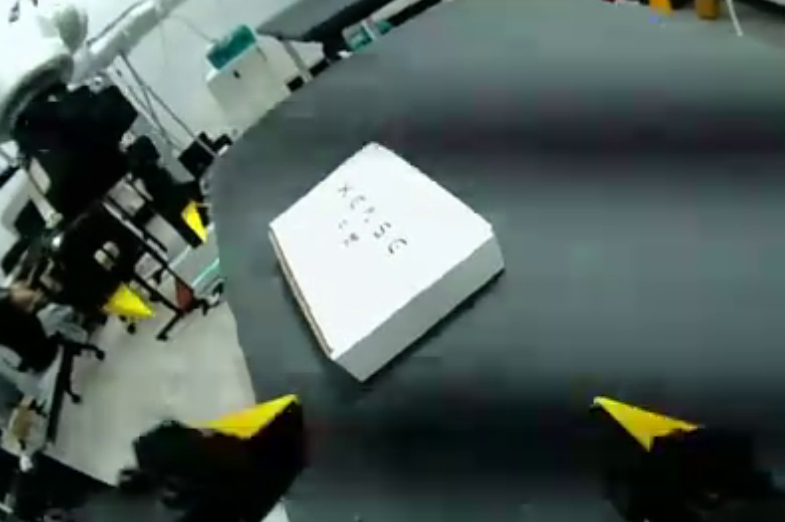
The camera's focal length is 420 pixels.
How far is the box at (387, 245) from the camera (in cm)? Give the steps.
Actual size ≈ 15.2 cm
Edge pixels: (303, 315), (451, 193)
Size in the image = √((451 − 303)² + (315 − 193)²) = 192 px
Depth = focal length × actual size / size in the image = 420 × 15.2 / 192 = 33.2 cm
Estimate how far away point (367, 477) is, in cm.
24.9
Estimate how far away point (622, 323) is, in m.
0.255
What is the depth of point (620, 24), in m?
0.502
